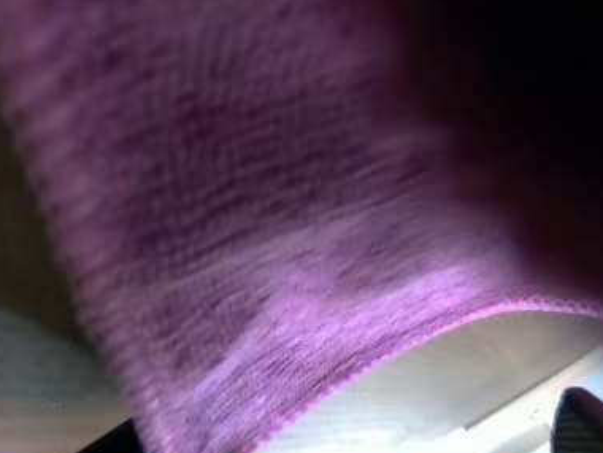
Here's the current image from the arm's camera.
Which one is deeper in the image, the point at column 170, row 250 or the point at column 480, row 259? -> The point at column 480, row 259.
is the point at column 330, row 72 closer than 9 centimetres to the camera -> Yes.
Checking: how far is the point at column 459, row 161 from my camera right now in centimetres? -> 8.3 centimetres.
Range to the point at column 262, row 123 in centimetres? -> 6.5 centimetres.
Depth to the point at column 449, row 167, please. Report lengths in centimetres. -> 8.3 centimetres.
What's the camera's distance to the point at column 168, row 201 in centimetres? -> 6.5 centimetres.
